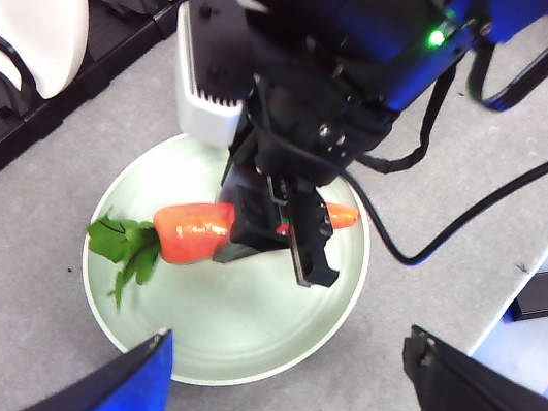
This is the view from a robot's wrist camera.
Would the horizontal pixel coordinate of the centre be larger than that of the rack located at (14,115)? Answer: yes
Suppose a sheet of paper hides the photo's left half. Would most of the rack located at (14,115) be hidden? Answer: yes
